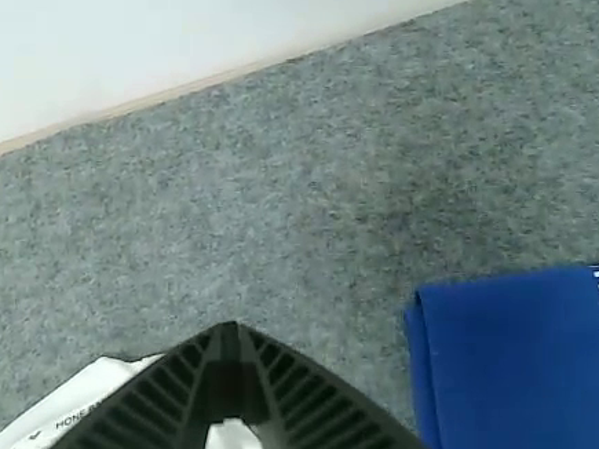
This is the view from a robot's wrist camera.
<question>How far from the camera would you say the blue shirt at [581, 398] is? Use centimetres. Format: JSON</question>
<answer>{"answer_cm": 26.2}</answer>
<question>need distance point [266, 90] to the blue shirt at [581, 398]
Use centimetres. Format: JSON</question>
<answer>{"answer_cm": 22.0}</answer>
<question>What is the direct line distance between point [562, 210] and point [435, 376]? Use centimetres. Format: JSON</question>
<answer>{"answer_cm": 10.3}</answer>
<question>Compare point [266, 90] with point [562, 210]: which one is closer to the camera? Format: JSON</question>
<answer>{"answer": "point [562, 210]"}</answer>
<question>Estimate how far from the lens point [529, 299] is. Use centimetres. Format: JSON</question>
<answer>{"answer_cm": 28.0}</answer>
<question>Please report the distance between the lens and point [536, 33]. Use centimetres. Format: JSON</question>
<answer>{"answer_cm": 34.2}</answer>
<question>Which sits in front relative to the camera, point [435, 376] or point [344, 142]? Format: JSON</question>
<answer>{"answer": "point [435, 376]"}</answer>
